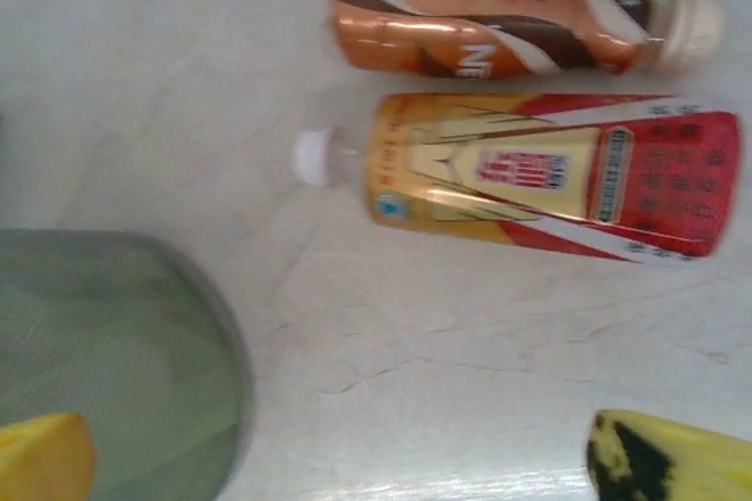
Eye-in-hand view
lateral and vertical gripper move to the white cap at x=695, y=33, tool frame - 14.7 centimeters right; 5.6 centimeters up
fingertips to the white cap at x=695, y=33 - 22.5 centimeters
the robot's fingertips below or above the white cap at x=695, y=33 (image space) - below
